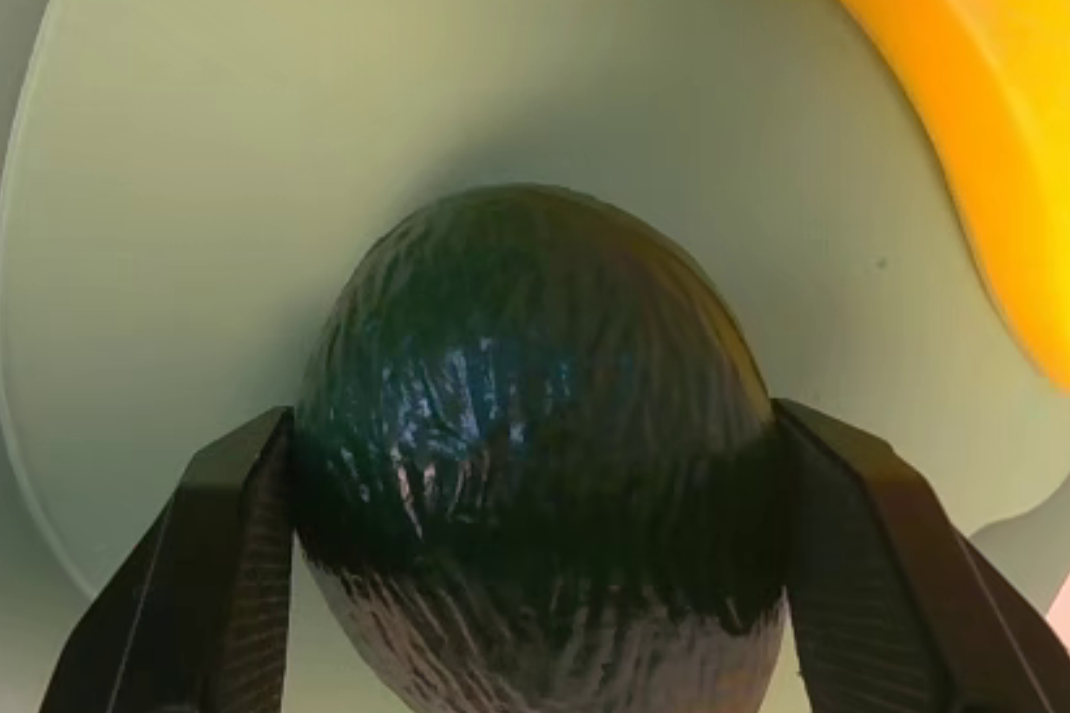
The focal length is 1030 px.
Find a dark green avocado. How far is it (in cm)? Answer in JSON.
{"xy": [537, 495], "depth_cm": 10.7}
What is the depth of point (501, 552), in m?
0.107
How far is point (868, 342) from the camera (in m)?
0.175
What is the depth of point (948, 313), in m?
0.178
